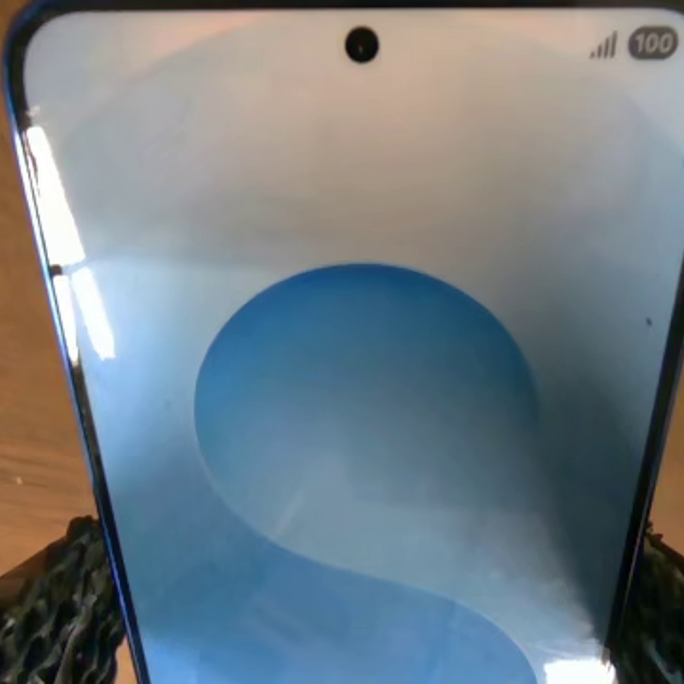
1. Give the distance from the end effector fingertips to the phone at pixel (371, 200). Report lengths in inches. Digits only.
2.2
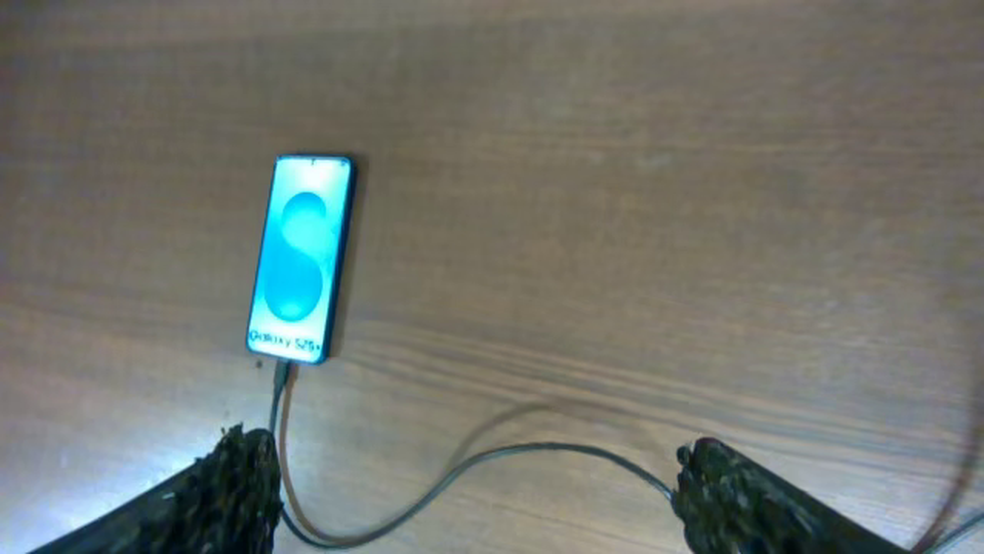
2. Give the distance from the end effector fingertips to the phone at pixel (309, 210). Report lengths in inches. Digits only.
13.2
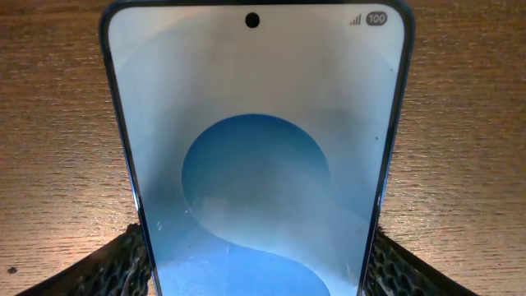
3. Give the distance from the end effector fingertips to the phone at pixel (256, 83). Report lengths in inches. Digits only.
2.3
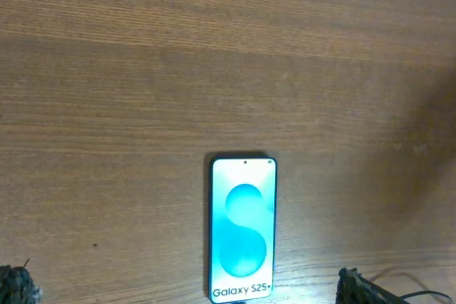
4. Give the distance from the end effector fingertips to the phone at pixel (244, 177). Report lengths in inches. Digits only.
9.8
